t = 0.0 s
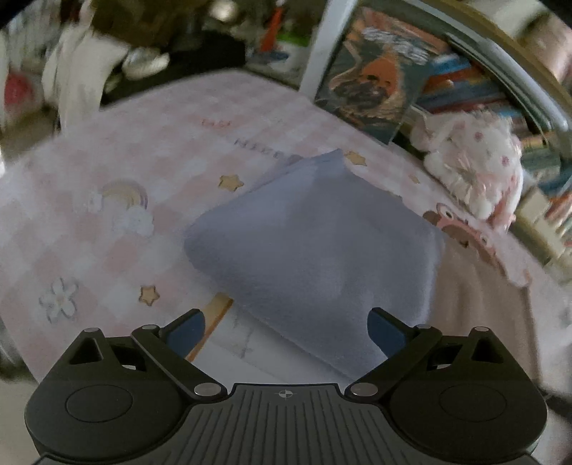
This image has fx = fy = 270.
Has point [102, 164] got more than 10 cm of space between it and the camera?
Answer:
Yes.
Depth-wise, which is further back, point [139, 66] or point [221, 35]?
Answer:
point [221, 35]
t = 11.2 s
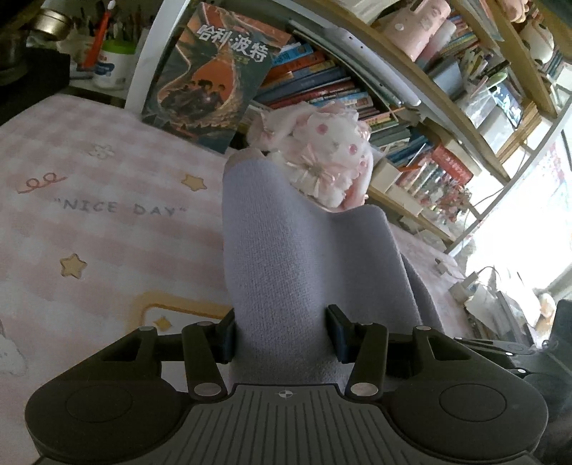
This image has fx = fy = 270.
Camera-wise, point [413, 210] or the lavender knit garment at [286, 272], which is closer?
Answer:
lavender knit garment at [286, 272]
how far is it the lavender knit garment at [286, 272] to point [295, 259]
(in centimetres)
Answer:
1.1
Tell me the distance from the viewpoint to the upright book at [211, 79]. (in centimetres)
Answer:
35.3
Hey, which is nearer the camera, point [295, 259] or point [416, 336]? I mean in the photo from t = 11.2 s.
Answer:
point [416, 336]
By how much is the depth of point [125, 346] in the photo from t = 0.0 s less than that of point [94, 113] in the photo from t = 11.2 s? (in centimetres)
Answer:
24.6
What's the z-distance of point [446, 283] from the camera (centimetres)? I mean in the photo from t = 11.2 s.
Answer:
58.9
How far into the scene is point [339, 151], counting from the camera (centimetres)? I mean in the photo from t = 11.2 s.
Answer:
42.4
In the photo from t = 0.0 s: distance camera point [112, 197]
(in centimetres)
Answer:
21.5
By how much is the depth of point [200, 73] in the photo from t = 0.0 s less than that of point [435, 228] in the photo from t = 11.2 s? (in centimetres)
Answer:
28.1
